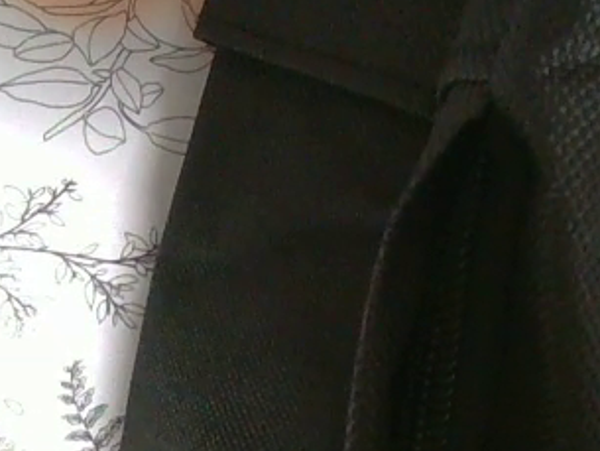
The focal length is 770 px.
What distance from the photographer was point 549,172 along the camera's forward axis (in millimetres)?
84

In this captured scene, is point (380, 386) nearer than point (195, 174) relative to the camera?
Yes

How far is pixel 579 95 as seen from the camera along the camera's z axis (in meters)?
0.08

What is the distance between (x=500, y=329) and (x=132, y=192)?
0.327 feet

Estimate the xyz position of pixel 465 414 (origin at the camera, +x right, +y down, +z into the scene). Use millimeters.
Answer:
(20, 23, 93)

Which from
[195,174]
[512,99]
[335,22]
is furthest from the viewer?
[195,174]

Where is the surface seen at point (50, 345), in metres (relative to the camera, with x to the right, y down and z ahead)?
(-0.054, 0.026, 0.168)

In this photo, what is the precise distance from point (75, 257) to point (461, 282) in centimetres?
10.1

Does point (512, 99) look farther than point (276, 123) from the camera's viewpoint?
No

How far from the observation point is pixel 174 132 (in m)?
0.17

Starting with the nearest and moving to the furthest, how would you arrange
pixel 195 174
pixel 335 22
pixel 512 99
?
pixel 512 99
pixel 335 22
pixel 195 174

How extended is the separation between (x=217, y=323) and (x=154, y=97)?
0.171 ft

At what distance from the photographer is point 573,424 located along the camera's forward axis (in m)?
0.09

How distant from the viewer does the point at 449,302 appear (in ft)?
0.30

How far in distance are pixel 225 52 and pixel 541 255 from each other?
3.39 inches

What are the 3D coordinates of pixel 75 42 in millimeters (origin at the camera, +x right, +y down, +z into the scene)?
(-44, -36, 157)

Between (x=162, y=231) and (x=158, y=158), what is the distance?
1.6 centimetres

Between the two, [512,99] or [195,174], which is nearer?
[512,99]

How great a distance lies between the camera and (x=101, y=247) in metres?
0.17

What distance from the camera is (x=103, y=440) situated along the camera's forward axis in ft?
0.58

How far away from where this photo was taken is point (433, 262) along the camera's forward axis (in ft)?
0.30

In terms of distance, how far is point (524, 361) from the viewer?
0.09 metres

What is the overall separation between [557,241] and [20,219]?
0.373 feet
